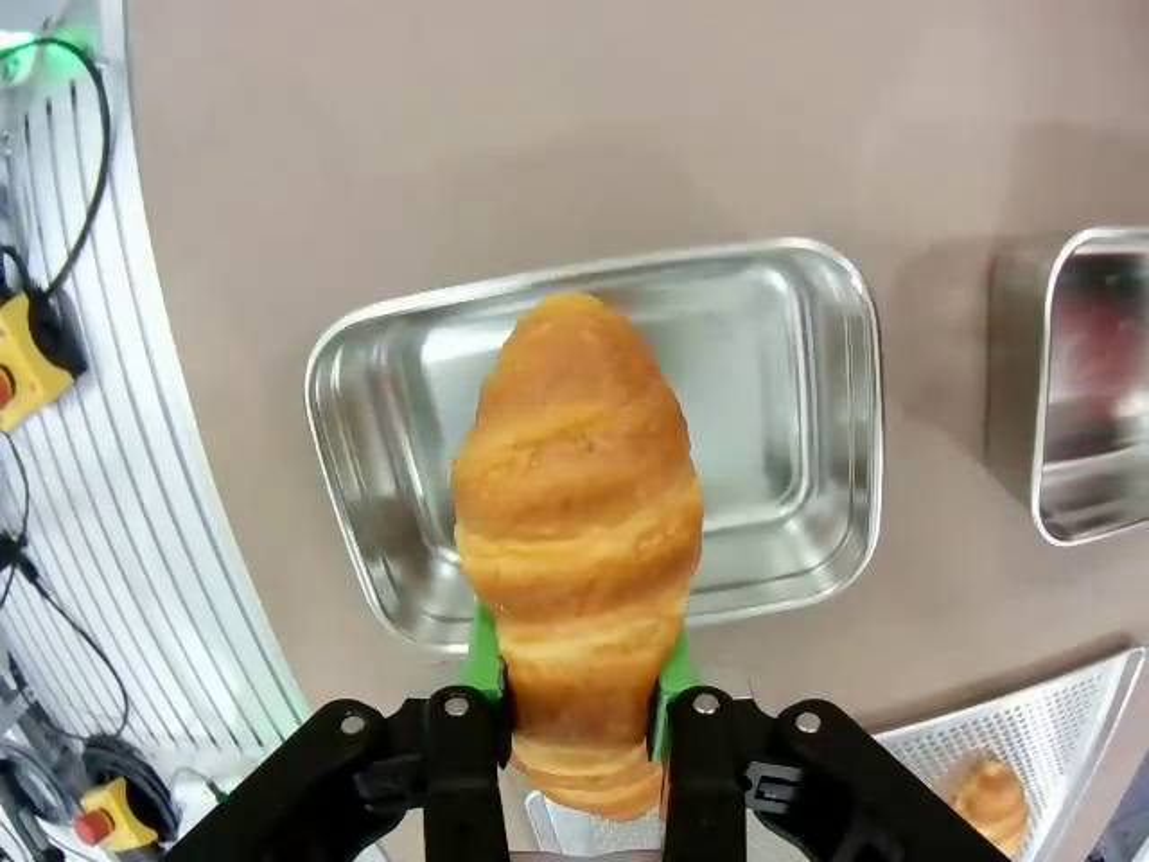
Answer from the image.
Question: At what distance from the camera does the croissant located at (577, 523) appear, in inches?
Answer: 4.2 in.

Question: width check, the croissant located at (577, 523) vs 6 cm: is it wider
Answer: no

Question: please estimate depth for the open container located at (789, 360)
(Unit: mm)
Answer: It's roughly 242 mm from the lens.

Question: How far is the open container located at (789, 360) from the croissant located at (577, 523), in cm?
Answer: Roughly 16.5 cm in a straight line.

